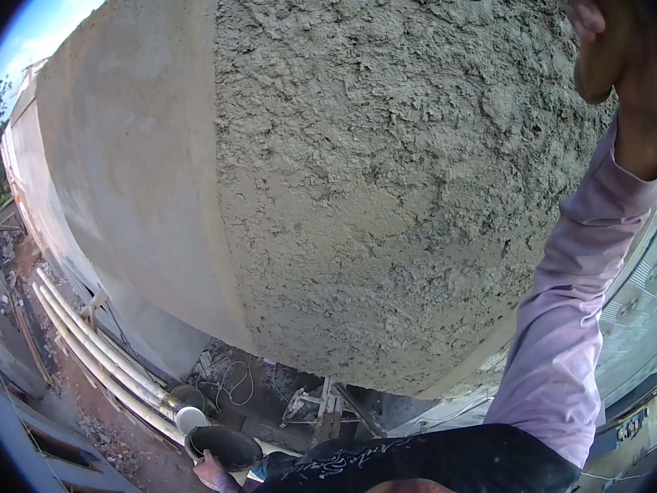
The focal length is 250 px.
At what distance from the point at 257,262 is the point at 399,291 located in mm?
396

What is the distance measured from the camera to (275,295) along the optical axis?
0.78 meters

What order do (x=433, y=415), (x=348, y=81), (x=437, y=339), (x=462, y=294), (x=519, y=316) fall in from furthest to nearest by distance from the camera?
1. (x=433, y=415)
2. (x=437, y=339)
3. (x=462, y=294)
4. (x=348, y=81)
5. (x=519, y=316)

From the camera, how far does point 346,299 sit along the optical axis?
68.6cm

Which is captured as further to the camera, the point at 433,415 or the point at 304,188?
the point at 433,415

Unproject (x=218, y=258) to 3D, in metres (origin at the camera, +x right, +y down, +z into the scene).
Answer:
(-0.343, 0.038, 0.741)

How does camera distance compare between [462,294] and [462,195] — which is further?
[462,294]

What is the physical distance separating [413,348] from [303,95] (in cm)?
78.5

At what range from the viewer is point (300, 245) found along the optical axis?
61.5 centimetres

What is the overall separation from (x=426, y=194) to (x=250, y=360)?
15.615ft

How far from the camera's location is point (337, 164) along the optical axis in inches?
17.90

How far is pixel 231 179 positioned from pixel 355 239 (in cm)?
31.8

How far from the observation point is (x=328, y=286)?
679mm

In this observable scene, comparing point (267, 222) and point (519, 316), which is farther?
point (267, 222)

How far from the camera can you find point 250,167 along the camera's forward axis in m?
0.51

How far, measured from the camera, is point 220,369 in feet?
12.82

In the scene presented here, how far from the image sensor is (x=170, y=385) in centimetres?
365.2

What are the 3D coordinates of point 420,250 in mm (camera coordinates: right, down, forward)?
(200, 9, 528)

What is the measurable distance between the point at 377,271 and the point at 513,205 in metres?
0.35

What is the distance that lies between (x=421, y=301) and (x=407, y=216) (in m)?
0.26

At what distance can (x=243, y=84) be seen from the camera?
391 mm

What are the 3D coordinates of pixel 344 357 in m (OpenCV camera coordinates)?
(0.059, 0.434, 0.928)

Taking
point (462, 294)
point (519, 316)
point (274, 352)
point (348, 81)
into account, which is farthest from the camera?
point (274, 352)
